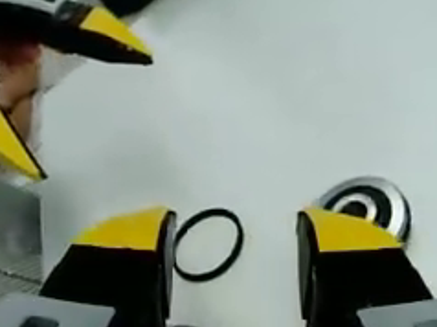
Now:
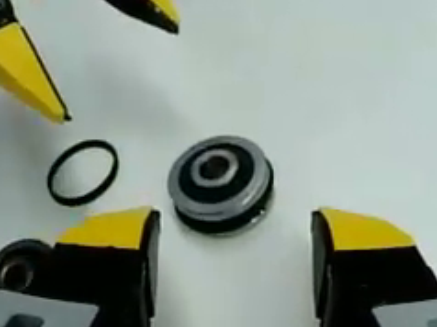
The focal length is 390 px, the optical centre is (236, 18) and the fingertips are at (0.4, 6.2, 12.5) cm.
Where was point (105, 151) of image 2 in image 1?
[226, 219]
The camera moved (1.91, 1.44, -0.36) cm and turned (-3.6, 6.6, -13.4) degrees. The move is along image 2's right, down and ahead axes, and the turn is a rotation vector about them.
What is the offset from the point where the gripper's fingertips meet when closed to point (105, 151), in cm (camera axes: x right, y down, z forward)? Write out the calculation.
In image 1: (226, 219)
Lens distortion: too large to triangulate
Estimated depth: about 19.7 cm
Right of the camera: about -7.2 cm
Down from the camera: about 7.3 cm
Offset = (right, down, depth) - fingertips = (-7.2, 7.3, 19.7) - (0.4, 6.2, 12.5) = (-7.6, 1.1, 7.2) cm
Between the fingers? no
